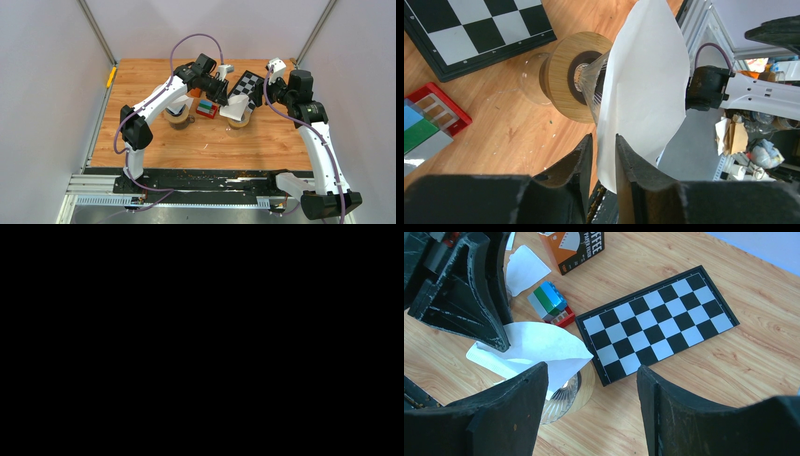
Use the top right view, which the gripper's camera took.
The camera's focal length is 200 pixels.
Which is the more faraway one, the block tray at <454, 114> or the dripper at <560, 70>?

The block tray

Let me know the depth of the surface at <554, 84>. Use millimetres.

Around 199 mm

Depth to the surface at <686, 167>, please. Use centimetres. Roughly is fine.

Around 62 cm

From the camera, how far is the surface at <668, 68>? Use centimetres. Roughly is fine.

Around 14 cm

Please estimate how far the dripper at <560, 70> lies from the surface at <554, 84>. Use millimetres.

Around 16 mm

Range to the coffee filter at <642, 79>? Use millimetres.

Around 141 mm

